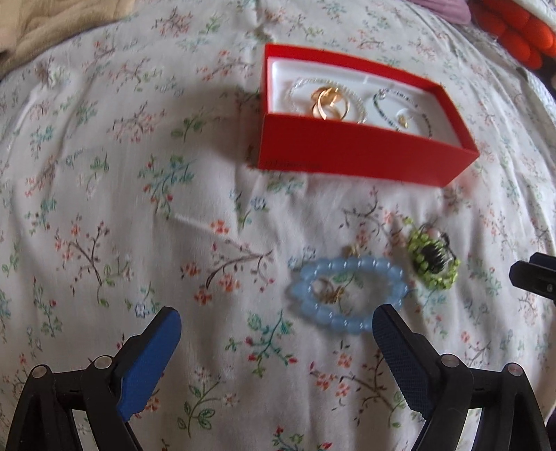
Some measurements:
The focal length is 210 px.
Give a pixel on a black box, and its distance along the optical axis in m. I can't spot any black box.
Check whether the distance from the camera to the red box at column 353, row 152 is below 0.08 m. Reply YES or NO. NO.
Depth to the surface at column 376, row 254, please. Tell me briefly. Close to 0.172 m.
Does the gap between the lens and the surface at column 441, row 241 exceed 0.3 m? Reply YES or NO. NO.
